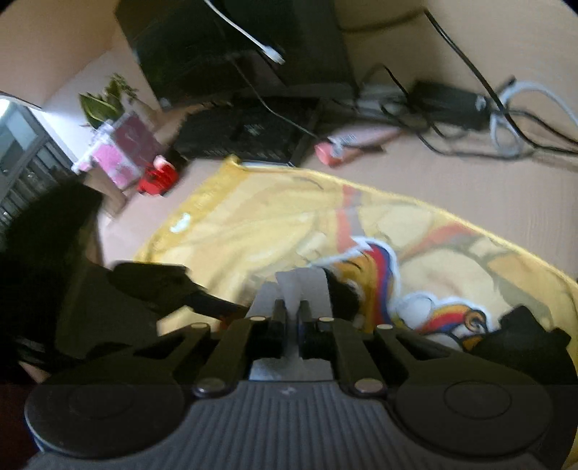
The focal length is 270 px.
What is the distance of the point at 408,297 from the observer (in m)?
0.197

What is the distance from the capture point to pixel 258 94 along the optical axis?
351 mm

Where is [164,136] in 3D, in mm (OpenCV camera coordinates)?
(-410, -352, 765)

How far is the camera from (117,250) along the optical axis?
0.448 m

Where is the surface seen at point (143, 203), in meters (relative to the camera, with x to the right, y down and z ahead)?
(-0.316, -0.087, 0.518)

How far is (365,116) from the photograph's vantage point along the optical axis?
35.1 centimetres

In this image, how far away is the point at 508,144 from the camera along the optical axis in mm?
234

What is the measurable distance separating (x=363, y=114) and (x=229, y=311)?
325 mm

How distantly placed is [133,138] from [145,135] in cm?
4.6

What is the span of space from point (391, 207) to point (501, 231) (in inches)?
4.51

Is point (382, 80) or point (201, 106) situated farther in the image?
point (201, 106)

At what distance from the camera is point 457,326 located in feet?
0.542

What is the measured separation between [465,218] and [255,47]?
12.69 inches

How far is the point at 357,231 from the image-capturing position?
0.836ft

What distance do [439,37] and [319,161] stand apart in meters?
0.252

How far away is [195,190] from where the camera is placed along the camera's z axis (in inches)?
17.45

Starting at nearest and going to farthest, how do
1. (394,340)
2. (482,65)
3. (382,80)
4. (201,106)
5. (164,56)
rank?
(394,340) < (482,65) < (382,80) < (164,56) < (201,106)

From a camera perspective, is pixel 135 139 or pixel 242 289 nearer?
pixel 242 289

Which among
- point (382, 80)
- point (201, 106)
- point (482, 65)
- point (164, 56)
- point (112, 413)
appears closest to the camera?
point (112, 413)

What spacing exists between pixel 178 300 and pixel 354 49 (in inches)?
16.61

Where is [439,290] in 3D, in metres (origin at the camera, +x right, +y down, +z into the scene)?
(0.119, 0.037, 0.188)

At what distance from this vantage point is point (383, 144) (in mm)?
322

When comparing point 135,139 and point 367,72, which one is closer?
point 367,72
